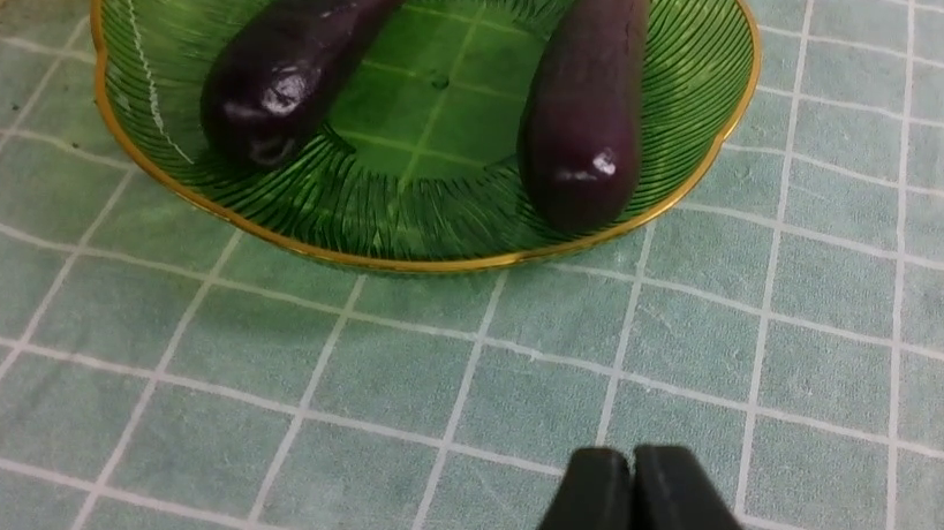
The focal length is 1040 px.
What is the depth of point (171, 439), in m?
0.325
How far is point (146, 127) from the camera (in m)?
0.373
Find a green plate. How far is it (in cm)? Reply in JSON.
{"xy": [398, 196], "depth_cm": 39.2}
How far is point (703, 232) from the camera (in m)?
0.396
